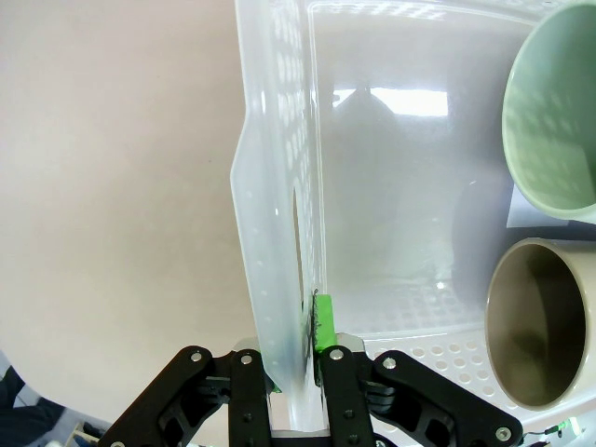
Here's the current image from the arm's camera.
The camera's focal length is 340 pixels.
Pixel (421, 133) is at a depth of 166 millimeters.
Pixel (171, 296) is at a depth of 218 millimeters.
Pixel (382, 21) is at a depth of 143 millimeters.
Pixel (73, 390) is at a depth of 315 millimeters.
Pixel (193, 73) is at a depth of 152 millimeters.
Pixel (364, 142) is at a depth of 170 millimeters.
